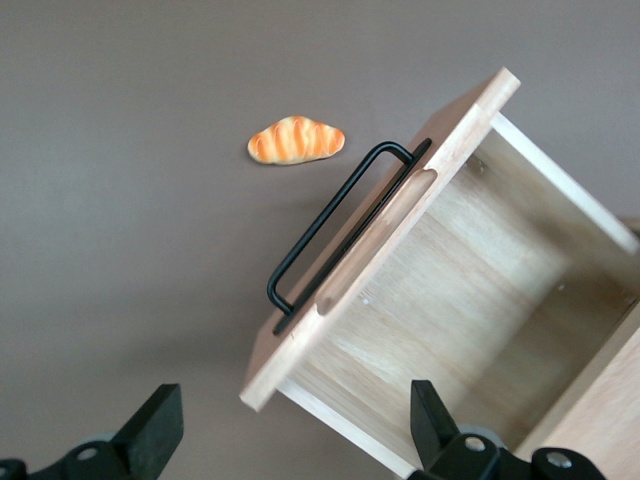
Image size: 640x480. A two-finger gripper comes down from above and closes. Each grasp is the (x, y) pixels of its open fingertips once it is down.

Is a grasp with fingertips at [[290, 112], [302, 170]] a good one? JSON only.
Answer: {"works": true}

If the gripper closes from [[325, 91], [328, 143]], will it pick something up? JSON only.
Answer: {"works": false, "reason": "finger_hits_object"}

